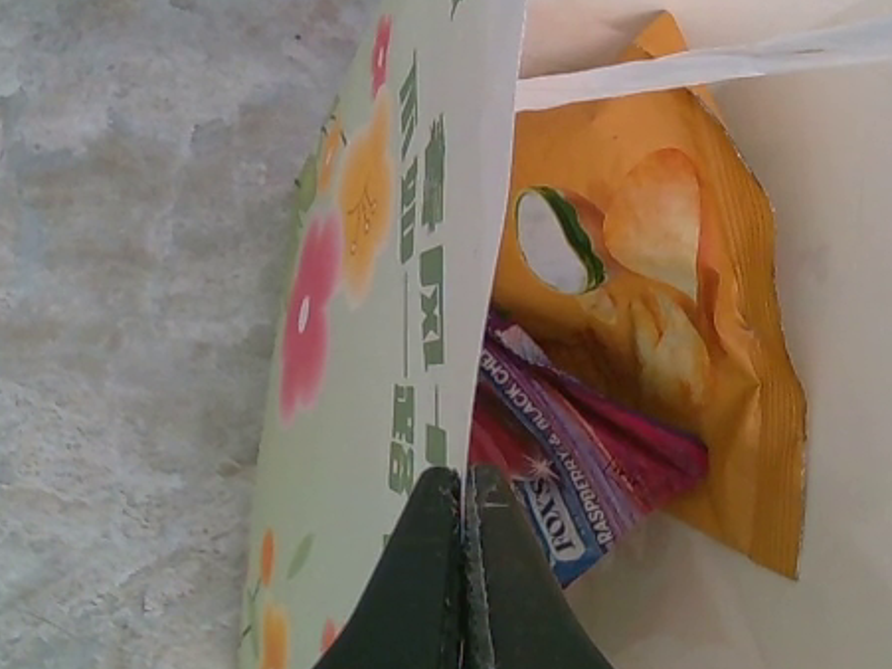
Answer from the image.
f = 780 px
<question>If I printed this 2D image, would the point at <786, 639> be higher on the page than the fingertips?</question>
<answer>No.</answer>
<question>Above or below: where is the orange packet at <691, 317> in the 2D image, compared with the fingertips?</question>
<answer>The orange packet at <691, 317> appears above the fingertips in the 2D image.</answer>
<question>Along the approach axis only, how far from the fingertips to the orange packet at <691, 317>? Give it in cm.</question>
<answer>Approx. 12.1 cm.</answer>
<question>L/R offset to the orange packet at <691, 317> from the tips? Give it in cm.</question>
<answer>6.8 cm to the right to line up with the orange packet at <691, 317>.</answer>
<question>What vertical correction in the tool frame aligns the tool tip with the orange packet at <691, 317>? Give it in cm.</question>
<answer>The up/down move of the end effector in its own frame that lines it up with the orange packet at <691, 317> is 5.1 cm down.</answer>
